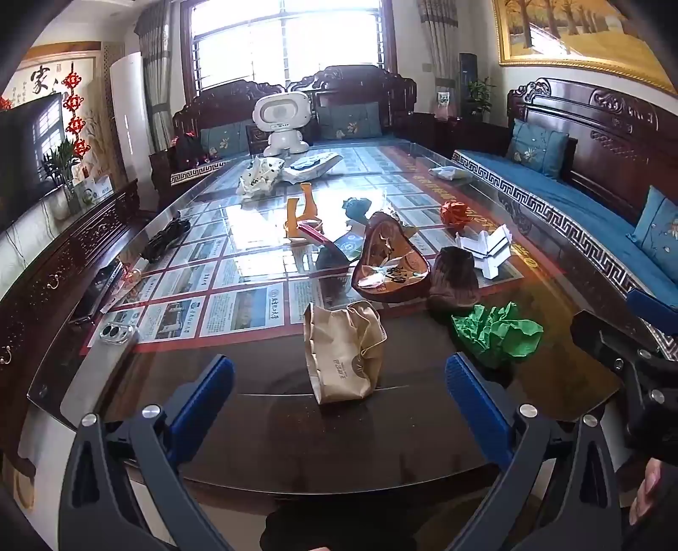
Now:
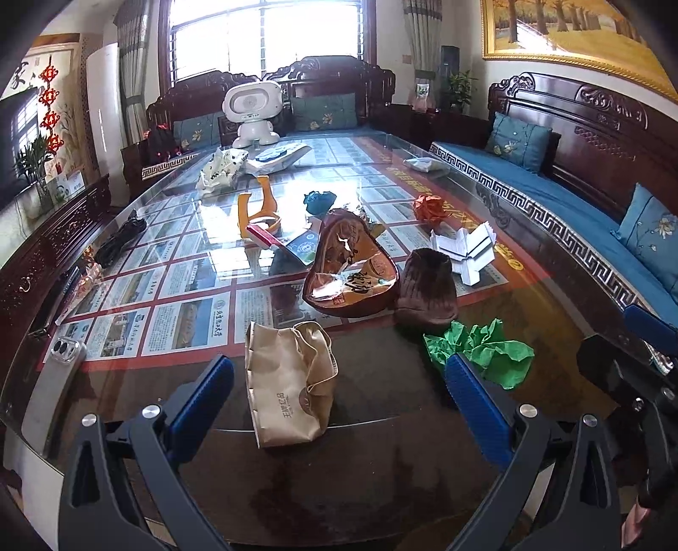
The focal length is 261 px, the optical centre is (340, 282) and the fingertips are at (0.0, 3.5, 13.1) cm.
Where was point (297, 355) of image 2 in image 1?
[349, 330]
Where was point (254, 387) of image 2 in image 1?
[317, 353]
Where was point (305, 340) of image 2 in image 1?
[359, 313]
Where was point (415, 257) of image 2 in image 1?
[444, 253]
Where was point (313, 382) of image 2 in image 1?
[366, 347]
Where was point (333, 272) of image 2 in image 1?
[376, 265]
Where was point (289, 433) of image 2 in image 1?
[344, 391]
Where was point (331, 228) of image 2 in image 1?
[375, 228]
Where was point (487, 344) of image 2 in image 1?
[503, 321]
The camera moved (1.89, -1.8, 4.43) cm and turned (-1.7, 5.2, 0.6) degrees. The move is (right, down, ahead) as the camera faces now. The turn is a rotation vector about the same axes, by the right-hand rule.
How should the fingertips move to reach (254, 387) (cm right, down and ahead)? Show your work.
In image 1: (317, 353)
Lens distortion: too large to triangulate
Estimated depth ≈ 15.3 cm
Right of the camera ≈ -5.5 cm
Down from the camera ≈ 6.8 cm
Offset = (right, down, depth) − fingertips = (-5.5, 6.8, 15.3) − (0.0, 3.5, 13.1) = (-5.5, 3.3, 2.2) cm
If I closed now, would that point be between the fingertips? no
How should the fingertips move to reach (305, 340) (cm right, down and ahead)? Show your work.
In image 1: (359, 313)
Lens distortion: small
Corrected for the turn = (359, 313) rotated by (1.7, -5.2, -0.6) degrees = (336, 305)
Disparity in y = 305 − 340 = -35 px
Pixels from centre = 305 − 282 = 23 px
Depth = (focal length × move down − pixels from centre × move ahead) ÷ disparity = (261 × (-1.8) − 23 × 4.43) ÷ (-35) = (-469.8 − 101.89) ÷ (-35) = -571.69 ÷ (-35) = 16.3 cm
Right of the camera = (x − centre x) × depth ÷ focal length = (305 − 340) × 16.3 ÷ 261 = -2.2 cm
Down from the camera = (y − centre y) × depth ÷ focal length = (340 − 282) × 16.3 ÷ 261 = 3.6 cm
Offset = (right, down, depth) − fingertips = (-2.2, 3.6, 16.3) − (0.0, 3.5, 13.1) = (-2.2, 0.1, 3.2) cm
If I closed now, would that point be between the fingertips? no
